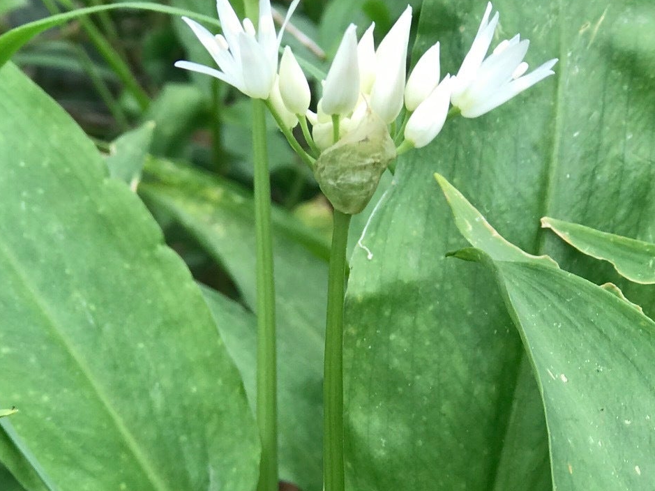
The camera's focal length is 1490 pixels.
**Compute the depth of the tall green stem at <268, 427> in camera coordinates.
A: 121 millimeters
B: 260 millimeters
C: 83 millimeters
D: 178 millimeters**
B

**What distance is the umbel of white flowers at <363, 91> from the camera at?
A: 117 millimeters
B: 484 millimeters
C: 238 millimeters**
C

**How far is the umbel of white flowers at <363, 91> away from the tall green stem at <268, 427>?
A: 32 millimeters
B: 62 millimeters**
B

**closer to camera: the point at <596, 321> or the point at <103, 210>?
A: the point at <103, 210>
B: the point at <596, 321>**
B

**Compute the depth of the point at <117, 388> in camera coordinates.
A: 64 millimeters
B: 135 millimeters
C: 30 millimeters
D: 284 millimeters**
D

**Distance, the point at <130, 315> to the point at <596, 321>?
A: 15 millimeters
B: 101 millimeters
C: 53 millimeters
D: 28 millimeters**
B

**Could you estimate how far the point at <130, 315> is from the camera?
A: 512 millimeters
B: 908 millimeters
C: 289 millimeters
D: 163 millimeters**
C

